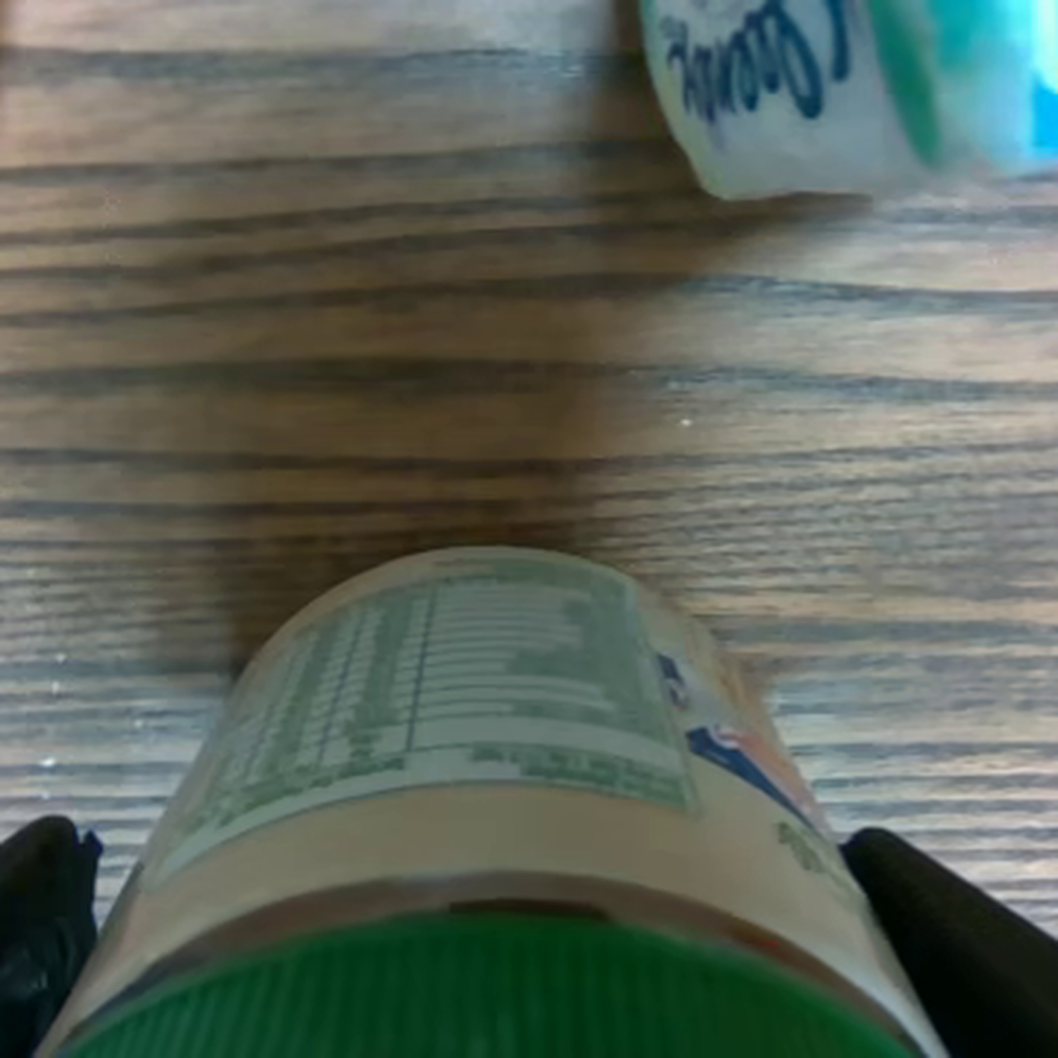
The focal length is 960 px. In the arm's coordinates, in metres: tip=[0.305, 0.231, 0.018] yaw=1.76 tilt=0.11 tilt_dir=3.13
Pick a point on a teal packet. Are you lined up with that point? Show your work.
Teal packet: at (871, 98)
Where the gripper would land: (484, 742)
Error right in the picture ≈ 0.021 m
Error up in the picture ≈ 0.068 m
Picture right, in the arm's axes = (cos(yaw), sin(yaw)) = (cos(1.76), sin(1.76)) = (-0.188, 0.982)
Picture up, in the arm's axes = (-sin(yaw), cos(yaw)) = (-0.982, -0.188)
Move = error right · picture right + error up · picture up = 0.021 · (-0.188, 0.982) + 0.068 · (-0.982, -0.188) = (-0.071, 0.008) m
Goal = tip + move = (0.305, 0.231) + (-0.071, 0.008) = (0.234, 0.239) m
Length of the move = √((-0.071)² + 0.008²) = 0.071 m
Lined up (within 0.02 m)? 0.071 ≥ 0.02, so no
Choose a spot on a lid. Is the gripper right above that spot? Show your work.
Lid: at (492, 985)
Where the gripper would land: (484, 742)
Error right in the picture ≈ 0.000 m
Error up in the picture ≈ 0.020 m (measured parallel to the ground, though from here the point appears below the landing spot)
Picture right, in the arm's axes = (cos(yaw), sin(yaw)) = (cos(1.76), sin(1.76)) = (-0.188, 0.982)
Picture up, in the arm's axes = (-sin(yaw), cos(yaw)) = (-0.982, -0.188)
Move = error right · picture right + error up · picture up = 0.000 · (-0.188, 0.982) + 0.020 · (-0.982, -0.188) = (-0.020, -0.004) m
Goal = tip + move = (0.305, 0.231) + (-0.020, -0.004) = (0.285, 0.227) m
Length of the move = √((-0.020)² + (-0.004)²) = 0.02040 m
Lined up (within 0.02 m)? 0.02040 ≥ 0.02, so no
